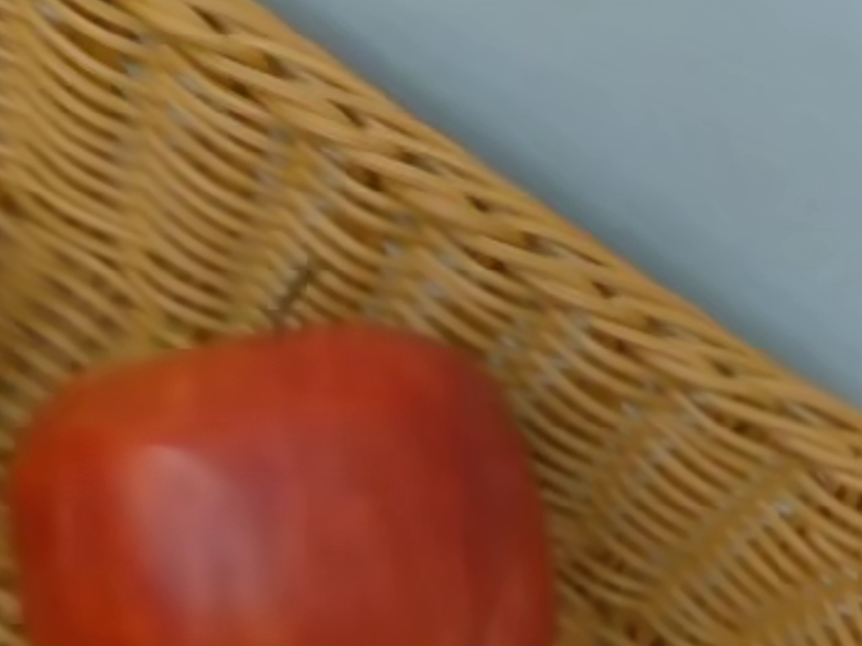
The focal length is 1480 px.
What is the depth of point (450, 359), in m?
0.21
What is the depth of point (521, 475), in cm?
21.2
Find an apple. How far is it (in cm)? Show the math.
Location: (286, 573)
Edges: (32, 645), (547, 526)
Span in pixels = sqrt((547 - 32)^2 + (645 - 526)^2) = 529 px
Real span: about 7.4 cm
Depth = focal length * real span / span in pixels = 1480 * 7.4 / 529 = 20.7 cm
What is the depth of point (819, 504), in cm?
24.7
